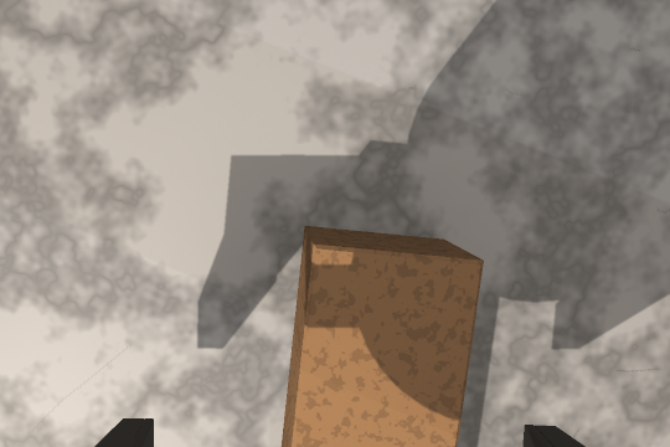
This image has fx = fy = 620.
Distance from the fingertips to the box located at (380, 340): 2.6 cm.
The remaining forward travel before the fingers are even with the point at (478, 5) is 3.2 cm.
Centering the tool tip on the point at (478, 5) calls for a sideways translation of 3.7 cm right.
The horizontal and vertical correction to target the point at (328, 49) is 0.1 cm left and 8.9 cm up.
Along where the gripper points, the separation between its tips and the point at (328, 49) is 3.1 cm.
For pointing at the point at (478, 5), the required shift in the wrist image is up.
